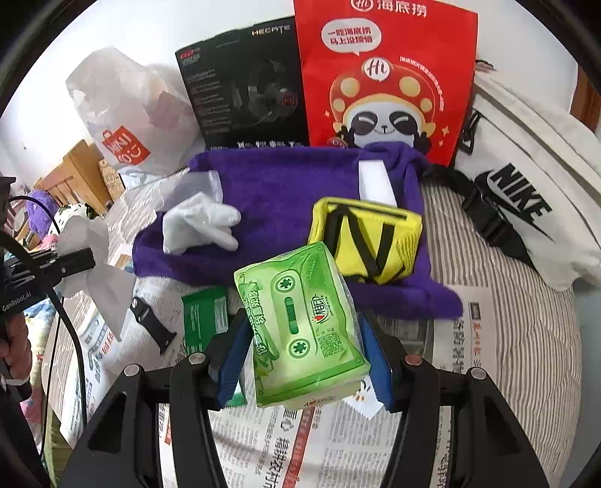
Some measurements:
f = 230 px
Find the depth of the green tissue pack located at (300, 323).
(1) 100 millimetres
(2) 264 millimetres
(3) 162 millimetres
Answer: 1
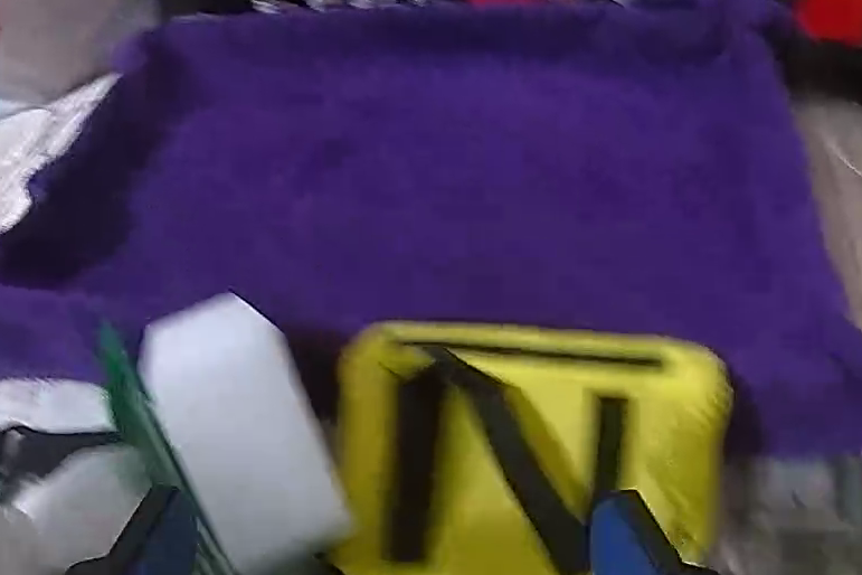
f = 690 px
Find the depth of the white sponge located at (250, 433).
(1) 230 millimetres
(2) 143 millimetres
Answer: 2
